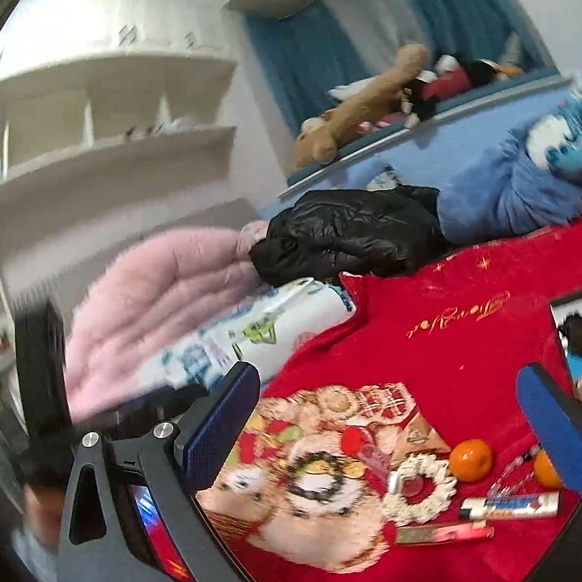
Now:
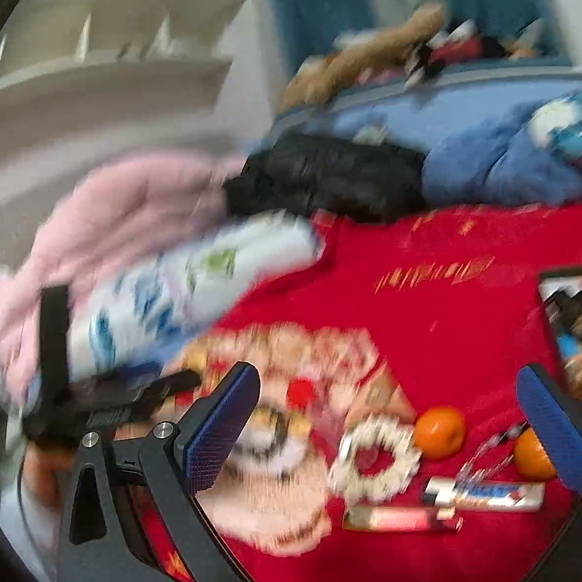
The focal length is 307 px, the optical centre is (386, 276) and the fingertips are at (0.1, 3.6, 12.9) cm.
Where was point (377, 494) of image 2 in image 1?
[423, 516]
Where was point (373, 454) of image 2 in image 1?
[418, 484]
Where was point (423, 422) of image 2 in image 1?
[456, 452]
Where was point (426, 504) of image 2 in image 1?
[463, 519]
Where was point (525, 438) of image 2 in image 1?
[541, 454]
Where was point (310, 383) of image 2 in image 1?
[360, 430]
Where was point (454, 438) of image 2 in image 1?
[483, 463]
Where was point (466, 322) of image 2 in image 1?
[490, 357]
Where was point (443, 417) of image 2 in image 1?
[473, 445]
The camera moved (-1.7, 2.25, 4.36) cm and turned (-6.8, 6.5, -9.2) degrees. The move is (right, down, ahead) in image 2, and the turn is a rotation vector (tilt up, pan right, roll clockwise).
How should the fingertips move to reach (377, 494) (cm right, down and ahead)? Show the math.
Same point in image 1: (423, 516)
Lens distortion: too large to triangulate
Depth by eye ≈ 17.3 cm
Right of the camera ≈ -0.7 cm
Down from the camera ≈ 15.2 cm
Offset = (right, down, depth) - fingertips = (-0.7, 15.2, 17.3) - (0.1, 3.6, 12.9) = (-0.8, 11.6, 4.4) cm
Would the fingertips close on that exact spot? no
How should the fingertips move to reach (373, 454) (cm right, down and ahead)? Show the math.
Same point in image 1: (418, 484)
Lens distortion: too large to triangulate
Depth by eye ≈ 20.7 cm
Right of the camera ≈ -1.0 cm
Down from the camera ≈ 13.7 cm
Offset = (right, down, depth) - fingertips = (-1.0, 13.7, 20.7) - (0.1, 3.6, 12.9) = (-1.1, 10.1, 7.8) cm
Would the fingertips close on that exact spot? no
